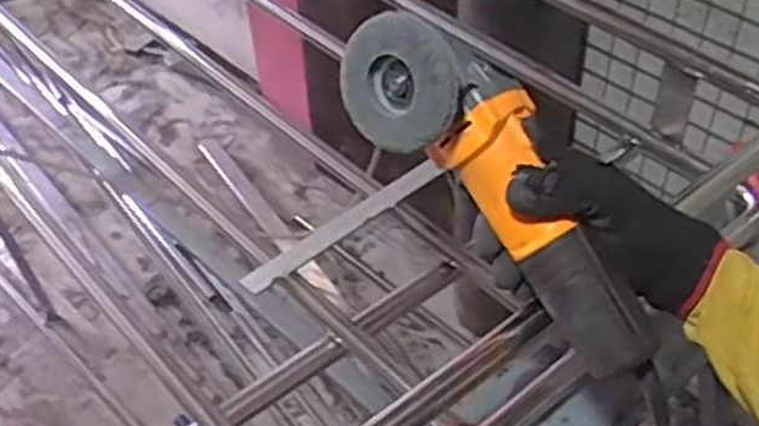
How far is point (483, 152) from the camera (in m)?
0.526
